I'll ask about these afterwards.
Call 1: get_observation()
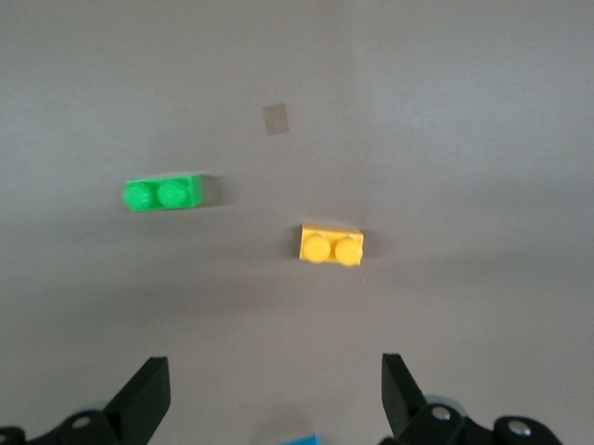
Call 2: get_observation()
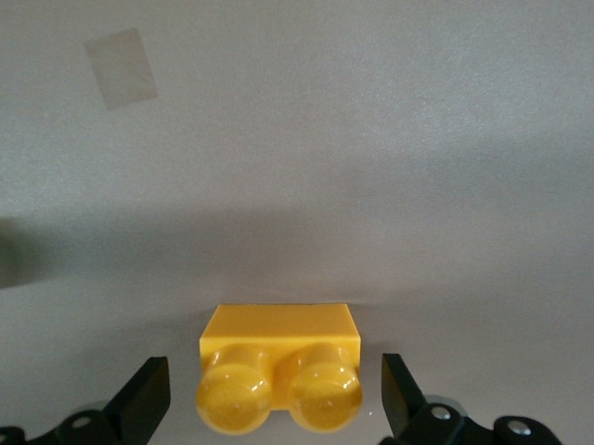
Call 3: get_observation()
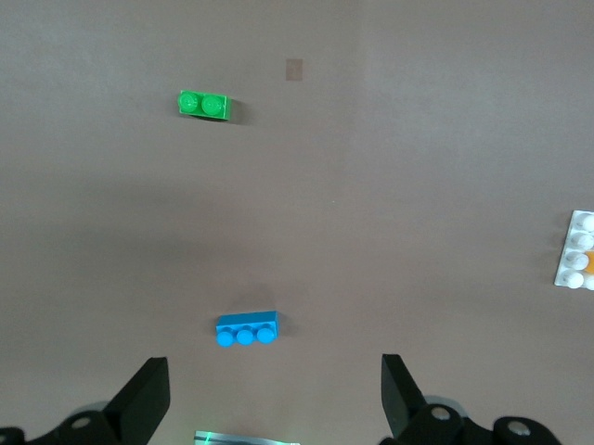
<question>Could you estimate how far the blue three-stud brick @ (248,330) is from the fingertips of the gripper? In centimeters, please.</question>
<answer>I estimate 42cm.</answer>
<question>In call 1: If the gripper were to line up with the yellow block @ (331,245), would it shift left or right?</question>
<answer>I'd say right.</answer>
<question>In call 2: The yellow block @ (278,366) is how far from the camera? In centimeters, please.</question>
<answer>Its depth is about 14cm.</answer>
